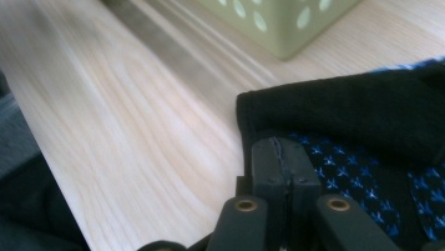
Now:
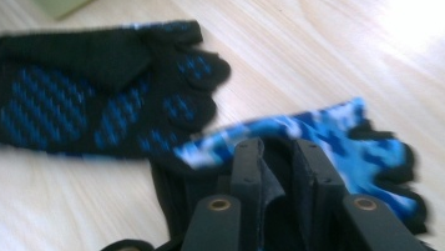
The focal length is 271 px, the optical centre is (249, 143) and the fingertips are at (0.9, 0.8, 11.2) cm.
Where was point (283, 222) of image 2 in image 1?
out of view
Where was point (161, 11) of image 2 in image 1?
[411, 40]
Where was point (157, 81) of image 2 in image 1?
out of view
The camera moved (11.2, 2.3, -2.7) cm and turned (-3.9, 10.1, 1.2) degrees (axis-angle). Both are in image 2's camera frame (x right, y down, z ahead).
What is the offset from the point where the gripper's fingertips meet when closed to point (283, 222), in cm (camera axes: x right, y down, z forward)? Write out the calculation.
In image 1: out of view, so can't triangulate
Estimated depth ≈ 9.9 cm
Right of the camera = (x - centre x) × depth / focal length = (283 - 249) × 9.9 / 271 = 1.2 cm
Down from the camera = (y - centre y) × depth / focal length = (222 - 143) × 9.9 / 271 = 2.9 cm
From the fingertips = (right, down, depth) - fingertips = (1.2, 2.9, 9.9) - (0.9, 0.8, 11.2) = (0.3, 2.1, -1.3) cm
Would closing now pinch that exact spot? maybe
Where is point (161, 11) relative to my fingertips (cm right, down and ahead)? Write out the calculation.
In image 1: (411, 40)
Lens distortion: small
Without the rotation = (411, 40) rotated by (3.9, -10.1, -1.2) degrees = (353, 25)
Parallax in x = 353 - 161 = 192 px
Pixels from centre = 353 - 249 = 104 px
Depth = (focal length × move right - pixels from centre × move ahead) / parallax = (271 × 11.2 - 104 × (-2.7)) / 192 = (3035.2 - (-280.8)) / 192 = 3316 / 192 = 17.3 cm
Right of the camera = (x - centre x) × depth / focal length = (161 - 249) × 17.3 / 271 = -5.6 cm
Down from the camera = (y - centre y) × depth / focal length = (11 - 143) × 17.3 / 271 = -8.4 cm
From the fingertips = (right, down, depth) - fingertips = (-5.6, -8.4, 17.3) - (0.9, 0.8, 11.2) = (-6.5, -9.2, 6.1) cm
Would closing now pinch that exact spot? no
